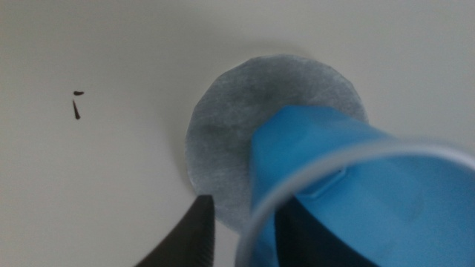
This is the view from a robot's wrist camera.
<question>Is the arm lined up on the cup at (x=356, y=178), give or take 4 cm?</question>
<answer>No</answer>
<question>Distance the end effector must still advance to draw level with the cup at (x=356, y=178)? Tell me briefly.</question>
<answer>4.1 cm in the pointing direction.</answer>
